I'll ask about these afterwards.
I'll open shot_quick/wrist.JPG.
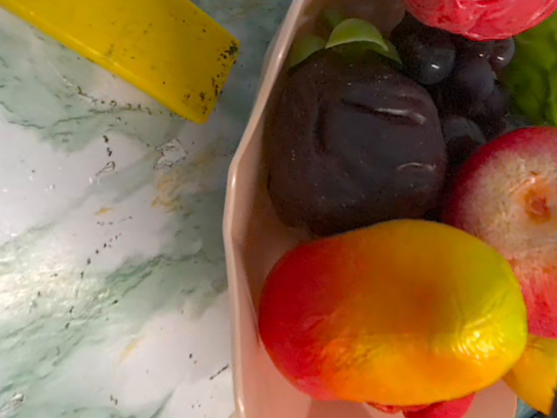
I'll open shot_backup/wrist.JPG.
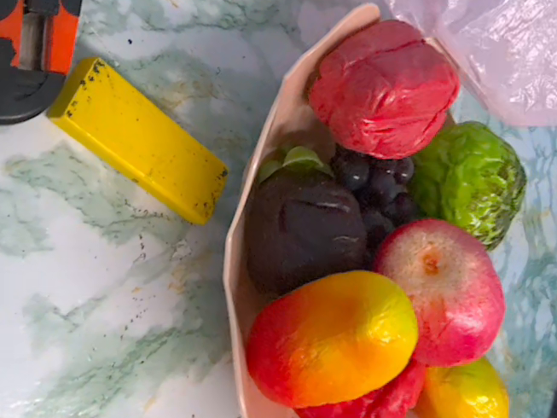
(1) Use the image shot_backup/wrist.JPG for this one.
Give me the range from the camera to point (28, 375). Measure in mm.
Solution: 248 mm
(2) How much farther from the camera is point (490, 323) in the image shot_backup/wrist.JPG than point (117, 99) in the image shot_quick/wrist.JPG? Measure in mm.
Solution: 92 mm
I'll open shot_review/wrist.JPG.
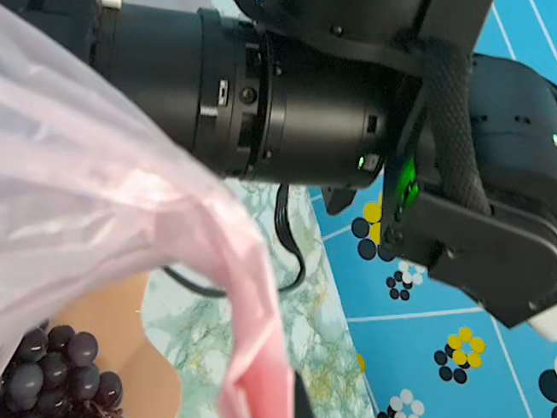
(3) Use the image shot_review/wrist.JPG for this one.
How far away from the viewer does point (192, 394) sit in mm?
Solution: 542 mm
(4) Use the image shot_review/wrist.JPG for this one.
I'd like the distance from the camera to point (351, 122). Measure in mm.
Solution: 196 mm
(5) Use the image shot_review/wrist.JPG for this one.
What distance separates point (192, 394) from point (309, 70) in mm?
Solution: 409 mm
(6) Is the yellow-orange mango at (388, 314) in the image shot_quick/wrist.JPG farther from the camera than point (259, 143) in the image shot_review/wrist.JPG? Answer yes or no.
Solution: no
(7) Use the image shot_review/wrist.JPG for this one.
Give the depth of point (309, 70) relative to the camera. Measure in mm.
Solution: 189 mm
